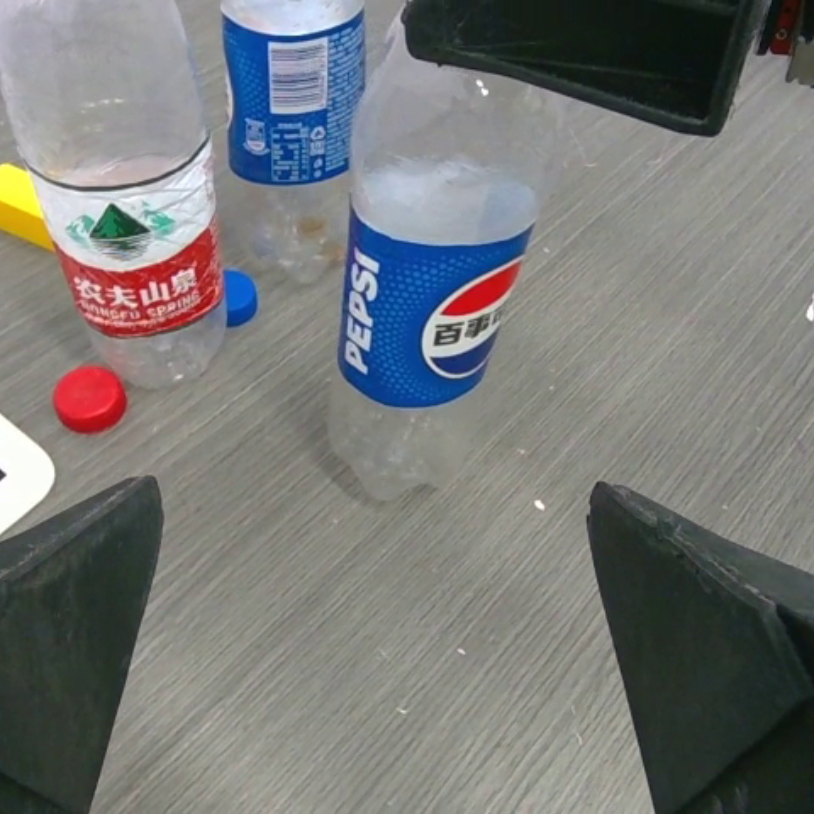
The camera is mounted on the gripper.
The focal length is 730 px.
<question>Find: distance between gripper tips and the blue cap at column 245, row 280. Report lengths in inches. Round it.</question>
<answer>The fingertips are 10 in from the blue cap at column 245, row 280.</answer>
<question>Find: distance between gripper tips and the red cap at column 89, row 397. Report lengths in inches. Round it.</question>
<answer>The fingertips are 9 in from the red cap at column 89, row 397.</answer>
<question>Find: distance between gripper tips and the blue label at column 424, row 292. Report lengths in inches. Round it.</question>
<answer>The fingertips are 4 in from the blue label at column 424, row 292.</answer>
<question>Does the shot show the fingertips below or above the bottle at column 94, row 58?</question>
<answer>The fingertips appear below the bottle at column 94, row 58 in the shot.</answer>
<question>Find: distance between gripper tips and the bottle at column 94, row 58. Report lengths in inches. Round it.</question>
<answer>The fingertips are 6 in from the bottle at column 94, row 58.</answer>
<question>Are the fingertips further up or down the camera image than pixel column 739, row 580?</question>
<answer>In the camera image, the fingertips appear further up.</answer>
